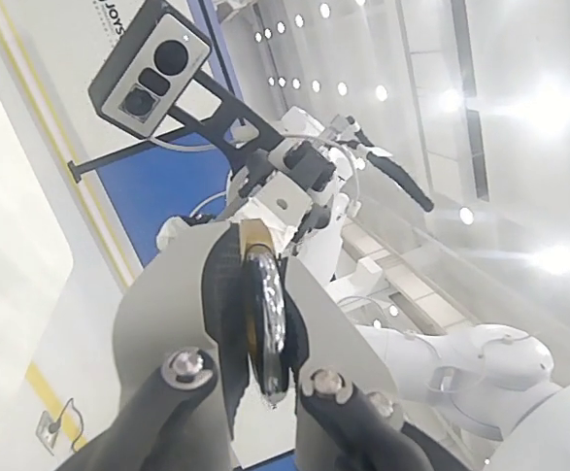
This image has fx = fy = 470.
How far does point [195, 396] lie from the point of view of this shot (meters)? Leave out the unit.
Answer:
0.083
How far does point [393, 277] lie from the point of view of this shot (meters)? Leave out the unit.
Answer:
7.083
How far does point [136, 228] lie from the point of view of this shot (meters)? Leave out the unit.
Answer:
3.201
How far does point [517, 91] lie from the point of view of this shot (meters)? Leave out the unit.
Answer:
4.963
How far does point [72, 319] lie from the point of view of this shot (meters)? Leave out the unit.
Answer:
2.171
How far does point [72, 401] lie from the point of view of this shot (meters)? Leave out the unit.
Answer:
1.798
